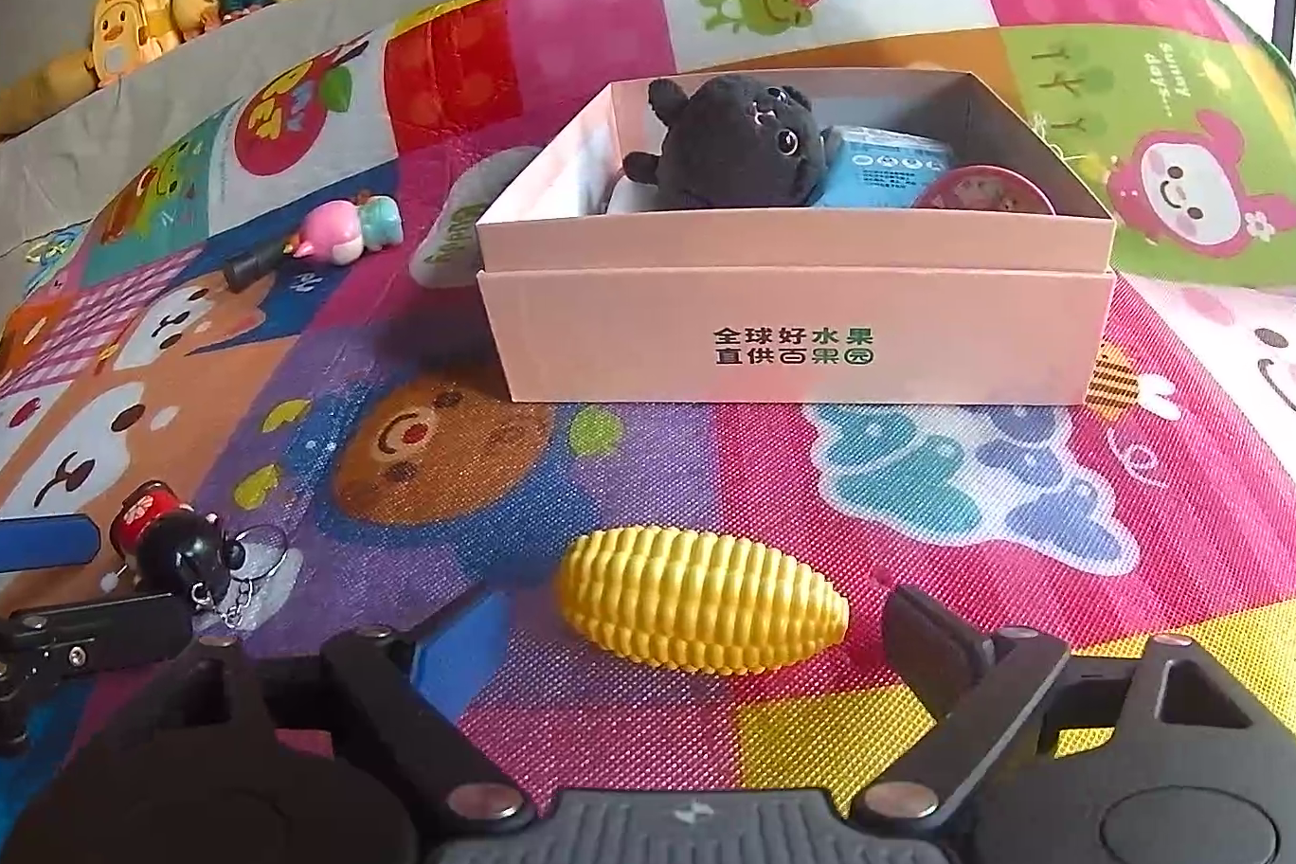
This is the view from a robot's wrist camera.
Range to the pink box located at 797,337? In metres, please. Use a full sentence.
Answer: The pink box located at 797,337 appears at a camera distance of 0.213 m.
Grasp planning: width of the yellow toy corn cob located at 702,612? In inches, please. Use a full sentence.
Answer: The real width of the yellow toy corn cob located at 702,612 is roughly 1.1 in.
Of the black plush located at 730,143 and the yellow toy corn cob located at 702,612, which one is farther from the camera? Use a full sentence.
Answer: Between the black plush located at 730,143 and the yellow toy corn cob located at 702,612, the one that lies farther from the camera is the black plush.
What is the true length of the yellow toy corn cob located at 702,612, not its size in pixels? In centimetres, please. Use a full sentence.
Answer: From one end to the other, the yellow toy corn cob located at 702,612 is roughly 5.9 cm.
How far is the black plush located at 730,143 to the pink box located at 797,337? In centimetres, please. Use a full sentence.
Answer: In the real scene, the black plush located at 730,143 and the pink box located at 797,337 are separated by 9.1 cm, point to point.
